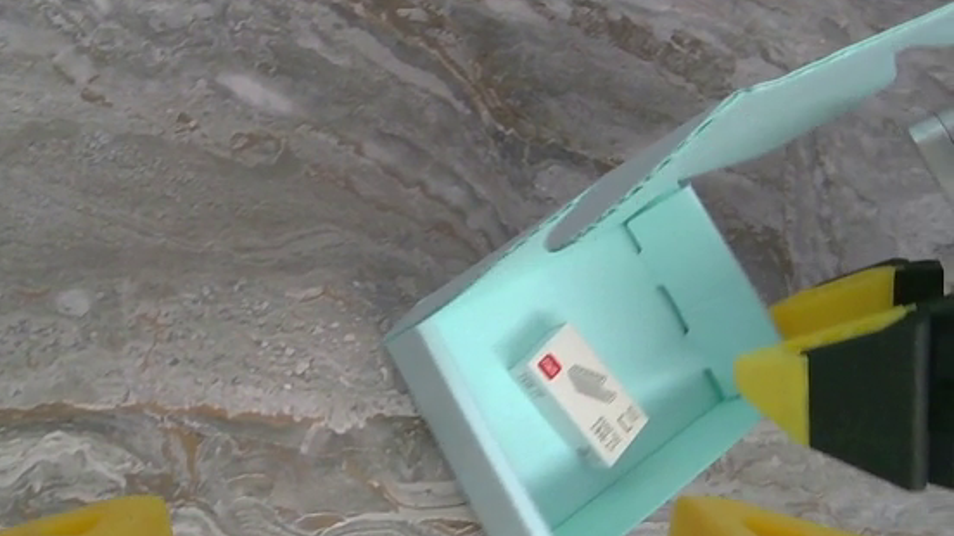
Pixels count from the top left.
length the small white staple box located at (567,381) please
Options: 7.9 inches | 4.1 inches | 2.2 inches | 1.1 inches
2.2 inches
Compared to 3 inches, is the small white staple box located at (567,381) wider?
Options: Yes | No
No
